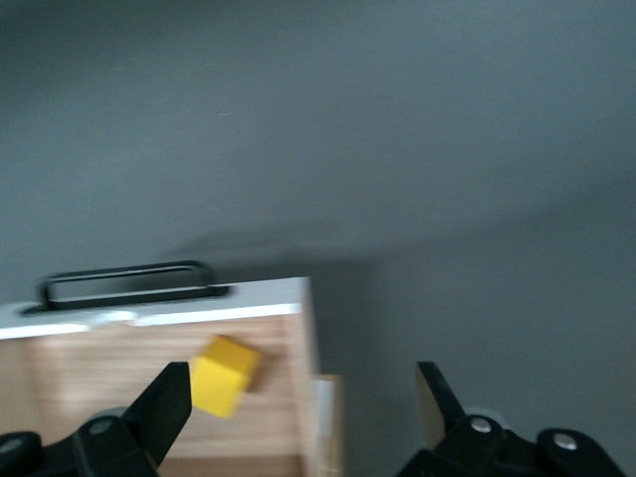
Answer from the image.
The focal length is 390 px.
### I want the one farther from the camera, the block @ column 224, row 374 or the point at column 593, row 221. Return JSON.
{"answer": "point at column 593, row 221"}

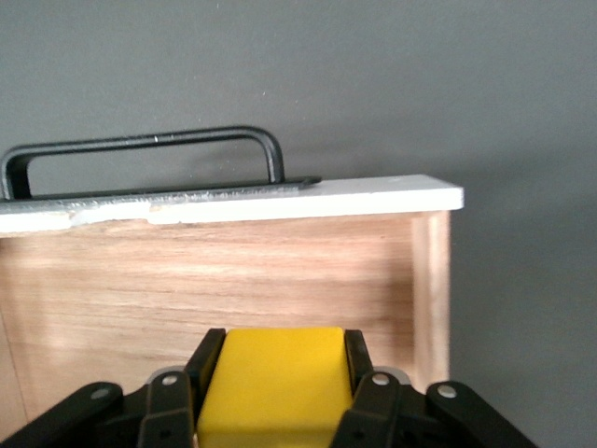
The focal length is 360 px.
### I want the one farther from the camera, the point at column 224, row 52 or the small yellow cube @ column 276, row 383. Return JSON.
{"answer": "point at column 224, row 52"}

